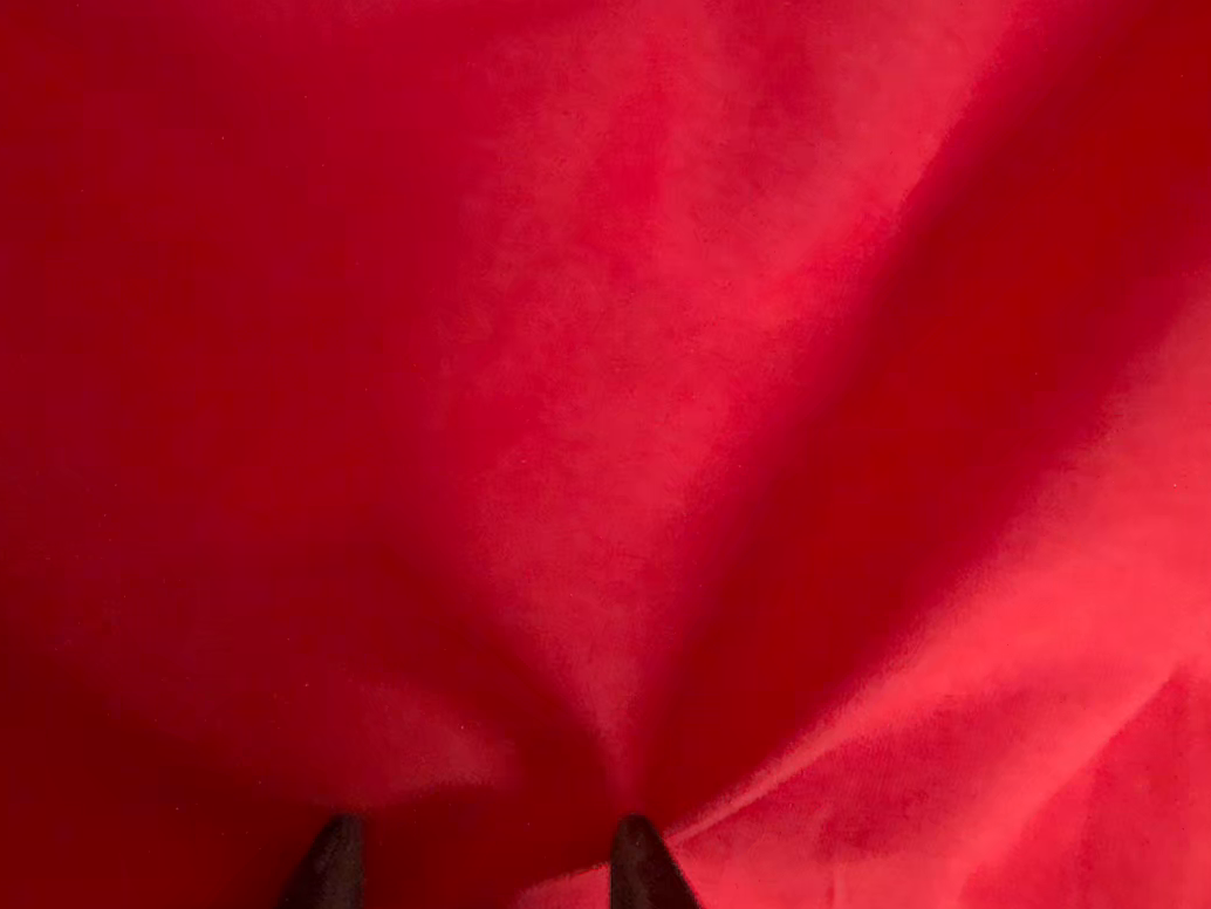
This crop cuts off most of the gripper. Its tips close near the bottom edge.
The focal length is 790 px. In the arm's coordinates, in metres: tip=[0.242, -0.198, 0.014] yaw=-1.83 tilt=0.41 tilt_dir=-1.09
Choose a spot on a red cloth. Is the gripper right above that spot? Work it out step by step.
Red cloth: at (476, 280)
Spot straight below the gripper: (475, 855)
Offset right in the image ≈ -0.001 m
Offset up in the image ≈ 0.065 m
Image right, in the arm's axes = (cos(yaw), sin(yaw)) = (cos(-1.83), sin(-1.83)) = (-0.256, -0.967)
Image up, in the arm's axes = (-sin(yaw), cos(yaw)) = (0.967, -0.256)
Move = offset right * image right + offset up * image up = -0.001 * (-0.256, -0.967) + 0.065 * (0.967, -0.256) = (0.063, -0.016) m
Goal = tip + move = (0.242, -0.198) + (0.063, -0.016) = (0.305, -0.214) m
Length of the move = sqrt(0.063^2 + (-0.016)^2) = 0.065 m
Lined up (within 0.02 m)? 0.065 >= 0.02, so no
